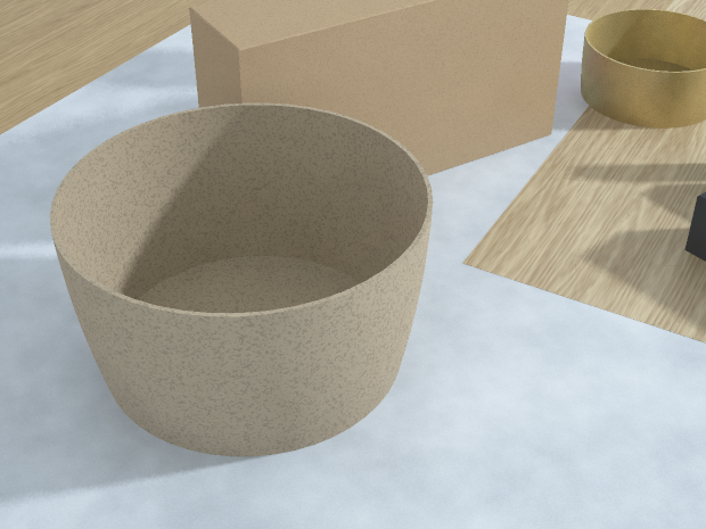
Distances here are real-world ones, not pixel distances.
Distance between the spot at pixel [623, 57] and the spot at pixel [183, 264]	42.2 centimetres
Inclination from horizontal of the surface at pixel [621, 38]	87°
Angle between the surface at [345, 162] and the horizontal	85°
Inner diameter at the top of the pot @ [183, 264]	18.5 centimetres
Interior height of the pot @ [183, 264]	9.9 centimetres
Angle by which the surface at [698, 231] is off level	90°
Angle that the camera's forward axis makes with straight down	53°
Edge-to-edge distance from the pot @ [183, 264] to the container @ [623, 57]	26.1 centimetres
